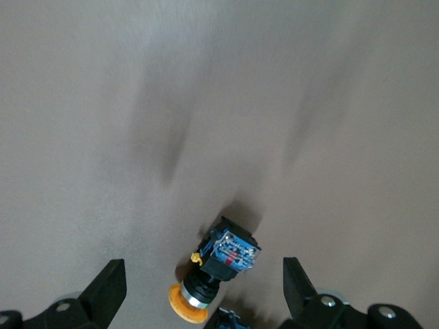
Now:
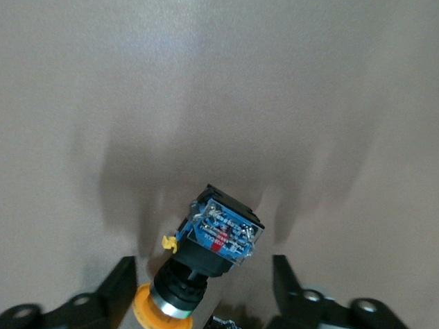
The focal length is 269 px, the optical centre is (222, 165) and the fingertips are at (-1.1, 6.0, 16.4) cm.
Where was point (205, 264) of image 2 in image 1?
[220, 273]
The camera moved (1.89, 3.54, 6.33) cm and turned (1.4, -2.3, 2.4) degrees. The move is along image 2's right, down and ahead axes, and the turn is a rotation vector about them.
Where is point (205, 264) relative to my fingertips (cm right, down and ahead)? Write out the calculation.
In image 1: (220, 273)
Lens distortion: small
With the camera's turn undone = (220, 273) rotated by (-1.4, 2.3, -2.4) degrees = (236, 281)
Parallax in x = 236 − 205 = 31 px
Pixels from centre = 236 − 222 = 14 px
Depth = (focal length × move right − pixels from centre × move ahead) ÷ parallax = (269 × 1.89 − 14 × 6.33) ÷ 31 = (508.41 − 88.62) ÷ 31 = 419.79 ÷ 31 = 13.5 cm
Right of the camera = (x − centre x) × depth ÷ focal length = (205 − 222) × 13.5 ÷ 269 = -0.9 cm
Down from the camera = (y − centre y) × depth ÷ focal length = (264 − 165) × 13.5 ÷ 269 = 5.0 cm
Offset = (right, down, depth) − fingertips = (-0.9, 5.0, 13.5) − (-1.1, 6.0, 16.4) = (0.2, -1.0, -2.9) cm
Between the fingers? maybe
